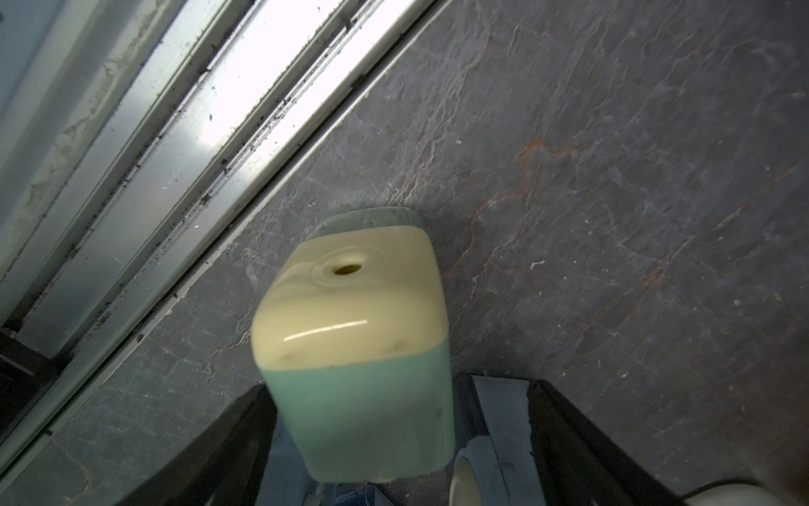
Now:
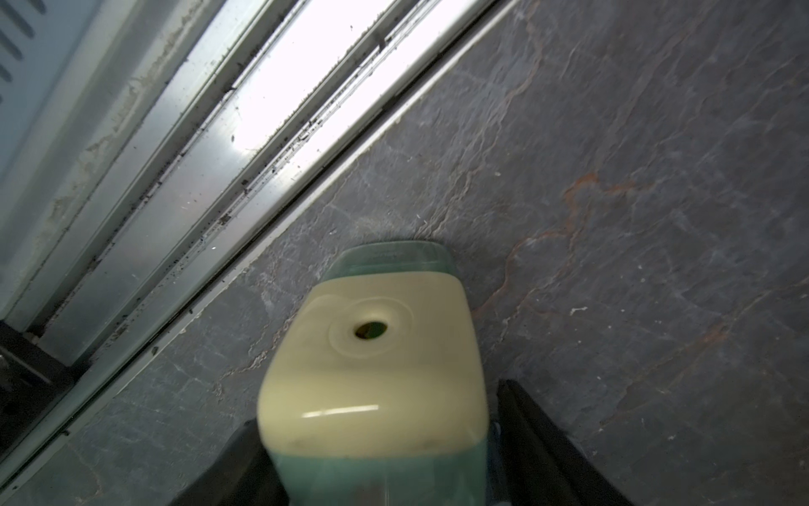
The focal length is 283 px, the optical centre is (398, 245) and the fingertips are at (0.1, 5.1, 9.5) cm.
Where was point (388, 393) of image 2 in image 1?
[364, 307]
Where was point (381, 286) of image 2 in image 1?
[356, 239]
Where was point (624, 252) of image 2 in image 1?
[572, 208]
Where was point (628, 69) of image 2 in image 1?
[564, 43]
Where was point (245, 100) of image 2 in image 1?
[221, 80]
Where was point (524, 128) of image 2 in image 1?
[479, 99]
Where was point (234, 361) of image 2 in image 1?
[222, 338]
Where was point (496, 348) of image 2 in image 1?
[468, 305]
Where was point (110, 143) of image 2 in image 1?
[87, 126]
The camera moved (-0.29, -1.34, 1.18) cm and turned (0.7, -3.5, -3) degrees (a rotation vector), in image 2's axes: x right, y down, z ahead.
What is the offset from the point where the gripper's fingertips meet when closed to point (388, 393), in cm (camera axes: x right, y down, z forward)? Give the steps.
In image 1: (364, 307)
Lens distortion: small
Without the rotation = (364, 307) rotated by (-0.7, 3.5, 3) degrees = (378, 309)
Parallax in y = 309 − 393 = -84 px
Pixels from centre = 309 − 245 = 64 px
Depth = (focal length × move down − pixels from centre × move ahead) / parallax = (283 × (-1.34) − 64 × 1.18) / (-84) = (-379.22 − 75.52) / (-84) = -454.74 / (-84) = 5.4 cm
Right of the camera ≈ -0.2 cm
Down from the camera ≈ 2.6 cm
From the fingertips = (right, down, depth) − fingertips = (-0.2, 2.6, 5.4) − (0.1, 5.1, 9.5) = (-0.3, -2.5, -4.1) cm
Would closing now pinch that exact spot? no
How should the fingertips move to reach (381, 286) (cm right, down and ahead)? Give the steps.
In image 1: (356, 239)
Lens distortion: small, but non-square pixels can throw off triangulation
Depth by eye ≈ 8.8 cm
Right of the camera = (x − centre x) × depth / focal length = (381 − 398) × 8.8 / 283 = -0.5 cm
Down from the camera = (y − centre y) × depth / focal length = (286 − 245) × 8.8 / 283 = 1.3 cm
From the fingertips = (right, down, depth) − fingertips = (-0.5, 1.3, 8.8) − (0.1, 5.1, 9.5) = (-0.6, -3.8, -0.7) cm
Would closing now pinch that exact spot? no
